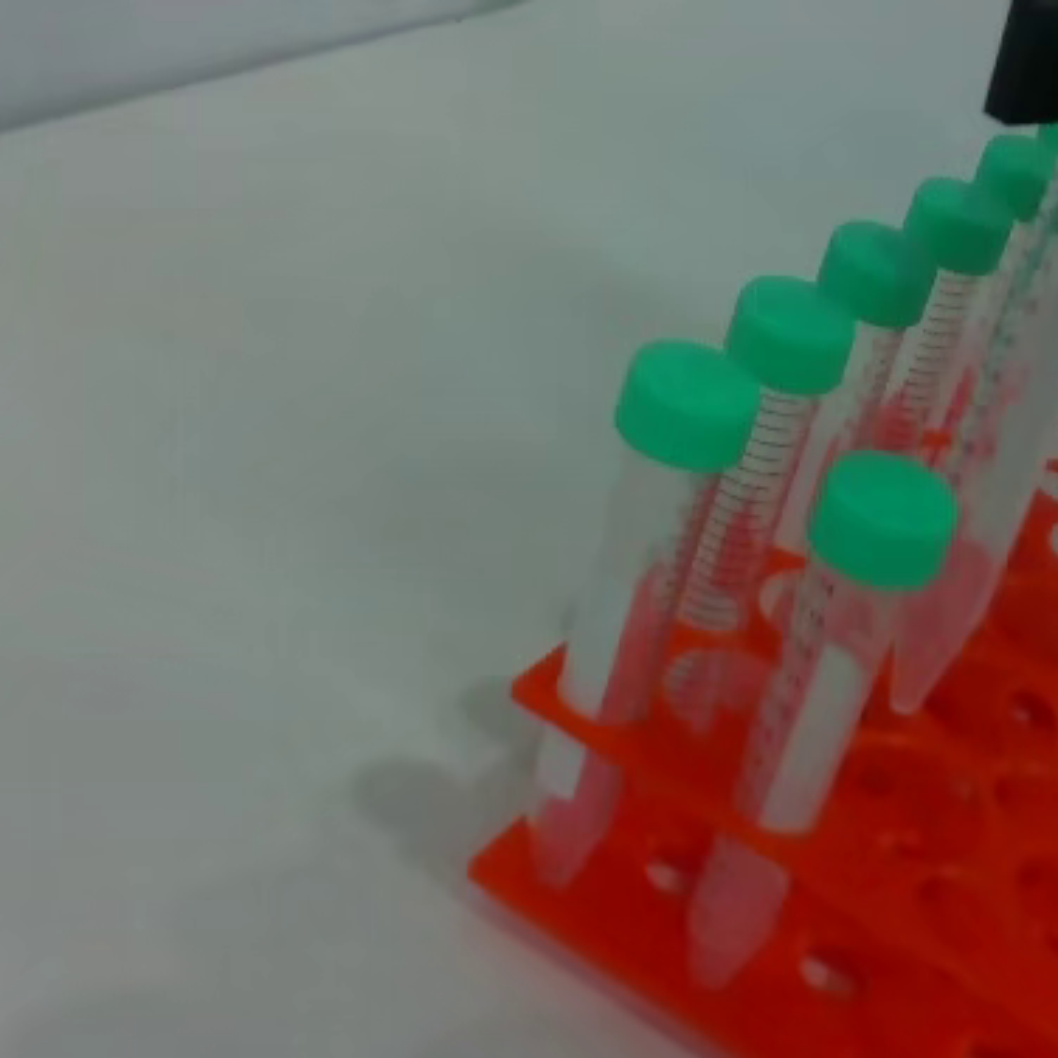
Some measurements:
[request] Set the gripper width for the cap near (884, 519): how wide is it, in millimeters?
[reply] 20 millimeters
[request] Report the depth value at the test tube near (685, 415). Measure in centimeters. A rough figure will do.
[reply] 25 centimeters
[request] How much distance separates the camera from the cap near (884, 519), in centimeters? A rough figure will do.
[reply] 25 centimeters
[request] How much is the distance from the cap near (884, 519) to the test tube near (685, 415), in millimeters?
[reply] 34 millimeters
